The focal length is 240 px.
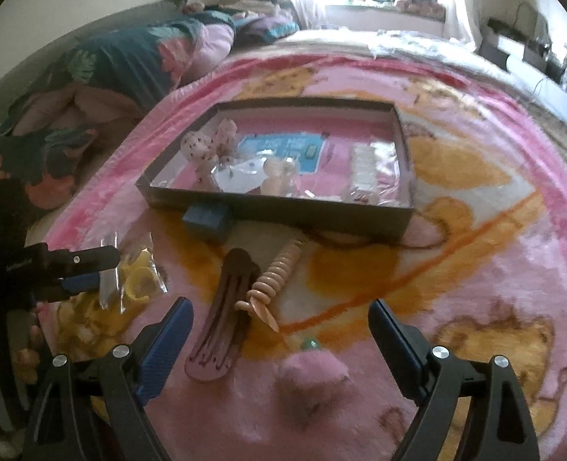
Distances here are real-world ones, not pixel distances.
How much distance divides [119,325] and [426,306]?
265 millimetres

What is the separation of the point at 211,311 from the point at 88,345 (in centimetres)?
15.6

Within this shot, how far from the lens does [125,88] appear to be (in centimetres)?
41.4

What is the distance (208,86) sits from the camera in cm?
55.2

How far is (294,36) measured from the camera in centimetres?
108.9

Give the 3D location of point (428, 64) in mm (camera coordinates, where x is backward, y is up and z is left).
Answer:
(-519, 516, -448)

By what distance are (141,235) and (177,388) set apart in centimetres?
17.9

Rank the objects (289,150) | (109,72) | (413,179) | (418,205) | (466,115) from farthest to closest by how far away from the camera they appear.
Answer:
(109,72)
(466,115)
(289,150)
(418,205)
(413,179)

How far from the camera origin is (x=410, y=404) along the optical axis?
0.114 m

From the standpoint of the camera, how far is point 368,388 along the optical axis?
128mm

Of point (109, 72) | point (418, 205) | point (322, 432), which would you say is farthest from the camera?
point (109, 72)

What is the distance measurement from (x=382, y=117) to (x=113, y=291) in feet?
1.324

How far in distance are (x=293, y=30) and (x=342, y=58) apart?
1.009m

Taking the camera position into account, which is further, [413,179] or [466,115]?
[466,115]

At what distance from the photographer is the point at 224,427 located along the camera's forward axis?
122 mm

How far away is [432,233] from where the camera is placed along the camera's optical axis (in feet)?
0.656

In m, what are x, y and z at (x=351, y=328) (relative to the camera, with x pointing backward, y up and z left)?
(-0.159, -0.069, -0.048)

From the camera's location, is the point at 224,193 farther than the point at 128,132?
No

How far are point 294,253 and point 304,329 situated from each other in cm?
6.2

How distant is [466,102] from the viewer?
0.369m

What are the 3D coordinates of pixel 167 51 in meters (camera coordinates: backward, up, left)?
(-0.451, 0.468, 0.297)

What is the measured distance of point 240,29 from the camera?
95.9 centimetres

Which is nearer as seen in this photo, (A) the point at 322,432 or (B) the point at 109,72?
(A) the point at 322,432
